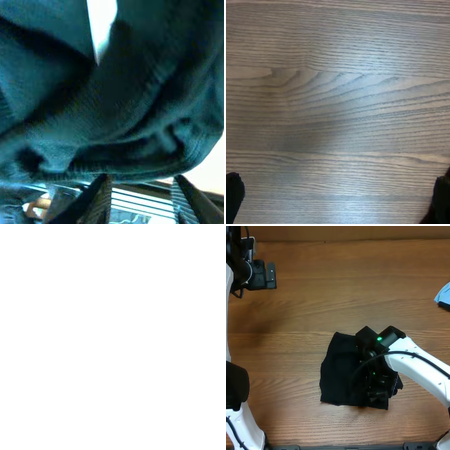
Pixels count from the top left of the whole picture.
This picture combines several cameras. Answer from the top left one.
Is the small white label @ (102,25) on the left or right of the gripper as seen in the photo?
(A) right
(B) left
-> (B) left
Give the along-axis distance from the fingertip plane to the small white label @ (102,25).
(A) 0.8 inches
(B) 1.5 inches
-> (B) 1.5 inches
